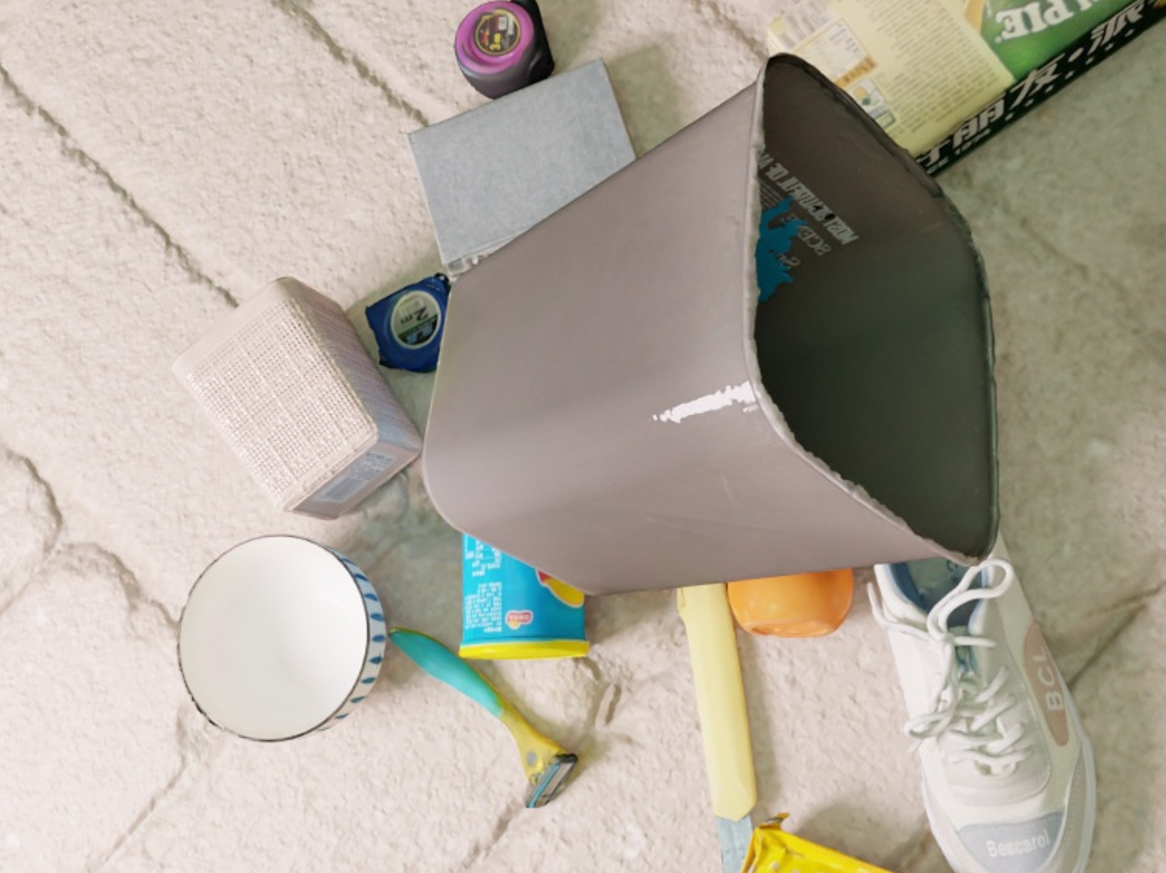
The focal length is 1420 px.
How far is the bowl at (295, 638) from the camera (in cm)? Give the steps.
Edges: (177, 638), (387, 638)
Physical size across the view ≈ 12.1 cm
Apparent size = 387 - 177 = 210 px
Distance from the camera = focal length · physical size / apparent size = 1420 · 12.1 / 210 = 81.8 cm
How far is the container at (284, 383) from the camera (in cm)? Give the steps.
Edges: (236, 310), (370, 495)
Physical size across the view ≈ 13.4 cm
Apparent size = √((370 - 236)² + (495 - 310)²) = 228 px
Distance from the camera = focal length · physical size / apparent size = 1420 · 13.4 / 228 = 83.5 cm
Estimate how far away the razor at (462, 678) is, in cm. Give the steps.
Edges: (402, 627), (548, 803)
Physical size across the view ≈ 12.9 cm
Apparent size = √((548 - 402)² + (803 - 627)²) = 229 px
Distance from the camera = focal length · physical size / apparent size = 1420 · 12.9 / 229 = 80.0 cm
